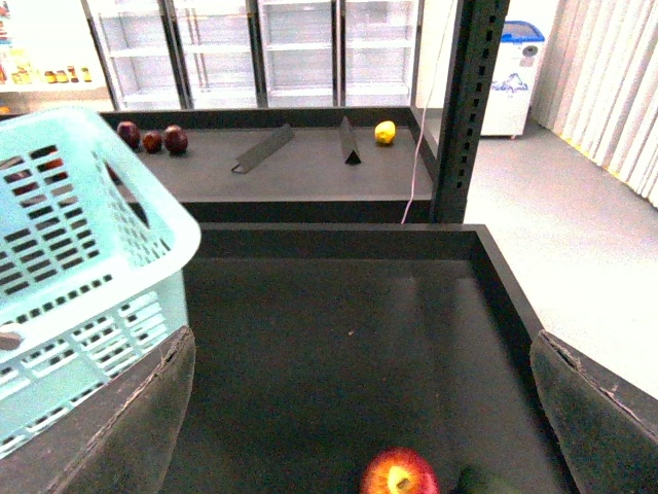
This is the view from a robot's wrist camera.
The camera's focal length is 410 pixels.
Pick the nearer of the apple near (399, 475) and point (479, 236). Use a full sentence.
Of the apple near (399, 475) and point (479, 236), the shallower in depth is the apple near (399, 475).
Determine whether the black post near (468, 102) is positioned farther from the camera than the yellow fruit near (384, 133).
No
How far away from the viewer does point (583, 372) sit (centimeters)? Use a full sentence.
The distance between the lens and point (583, 372) is 8.1 cm.
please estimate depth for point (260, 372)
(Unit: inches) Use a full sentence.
Point (260, 372) sits 23.1 in from the camera.
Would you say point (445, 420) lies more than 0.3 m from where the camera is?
Yes
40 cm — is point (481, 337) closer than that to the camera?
No
